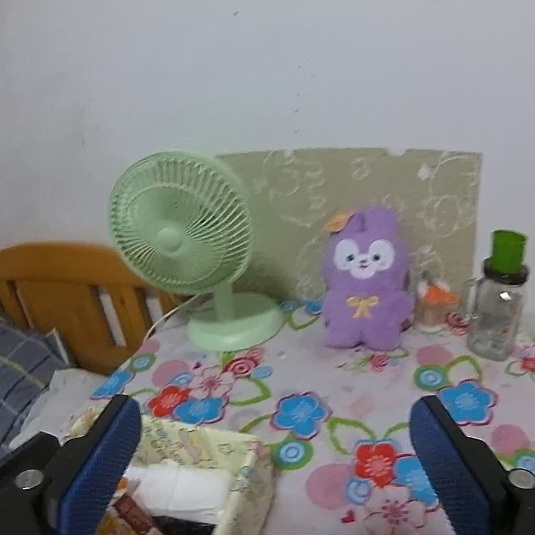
width of the purple plush rabbit? Answer in inches. Digits only. -> 5.2
Which of the small cup and the pale yellow fabric box is at the front, depth-wise? -> pale yellow fabric box
